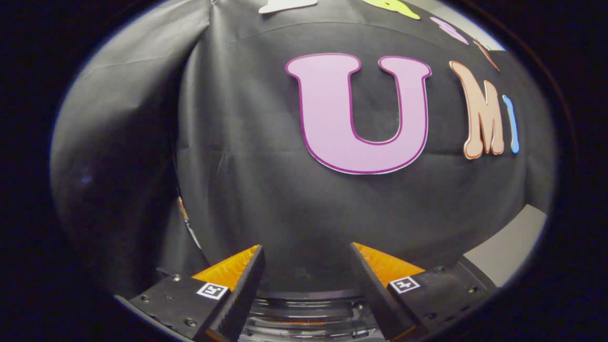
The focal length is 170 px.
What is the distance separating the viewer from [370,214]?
35.3 centimetres

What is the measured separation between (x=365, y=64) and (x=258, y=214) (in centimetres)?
44.3

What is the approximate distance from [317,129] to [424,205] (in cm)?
32.6

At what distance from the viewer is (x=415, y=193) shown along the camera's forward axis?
336mm

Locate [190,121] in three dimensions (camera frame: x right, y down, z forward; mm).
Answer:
(-219, -110, 270)

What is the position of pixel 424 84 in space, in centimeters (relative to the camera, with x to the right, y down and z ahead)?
(26.6, -22.3, 26.4)

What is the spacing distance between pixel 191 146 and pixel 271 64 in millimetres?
256

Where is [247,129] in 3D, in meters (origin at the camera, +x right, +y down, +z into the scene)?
(-0.116, -0.098, 0.336)

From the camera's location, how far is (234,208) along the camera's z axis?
0.35 metres

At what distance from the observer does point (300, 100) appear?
1.069 feet

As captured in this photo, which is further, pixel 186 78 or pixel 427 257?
pixel 427 257

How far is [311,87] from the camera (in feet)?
1.02

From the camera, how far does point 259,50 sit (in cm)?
28.6

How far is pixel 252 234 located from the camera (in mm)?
367

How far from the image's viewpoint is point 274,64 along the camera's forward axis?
300 millimetres

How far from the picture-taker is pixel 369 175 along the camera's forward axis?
343mm

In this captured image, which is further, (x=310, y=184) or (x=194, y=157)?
(x=310, y=184)

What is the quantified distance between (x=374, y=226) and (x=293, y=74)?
1.386 feet

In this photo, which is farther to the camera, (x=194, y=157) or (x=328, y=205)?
(x=328, y=205)

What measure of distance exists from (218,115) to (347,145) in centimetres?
27.3

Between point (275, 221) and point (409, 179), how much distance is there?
0.32 meters
